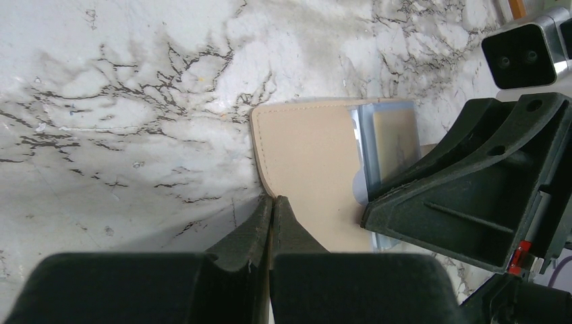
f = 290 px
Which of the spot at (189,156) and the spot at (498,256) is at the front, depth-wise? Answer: spot at (189,156)
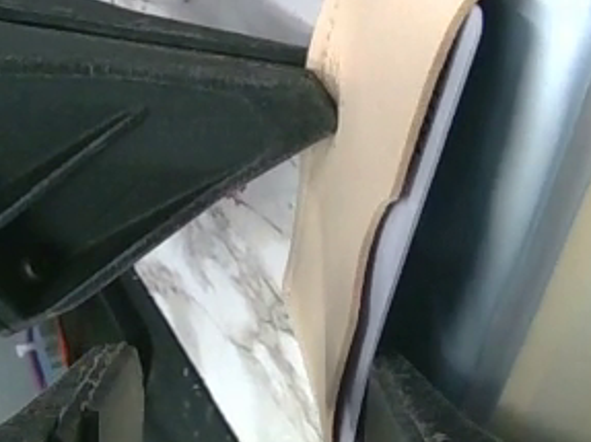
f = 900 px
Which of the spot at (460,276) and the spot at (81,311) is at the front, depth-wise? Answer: spot at (460,276)
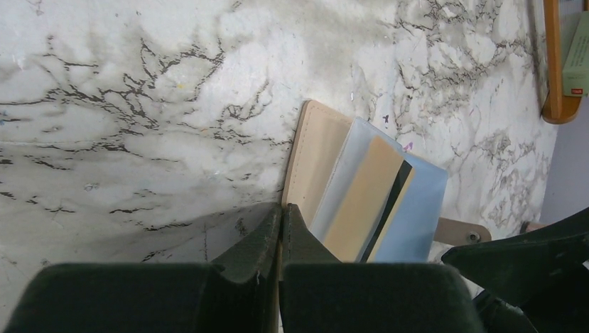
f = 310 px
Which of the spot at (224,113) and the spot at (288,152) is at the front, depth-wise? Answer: spot at (224,113)
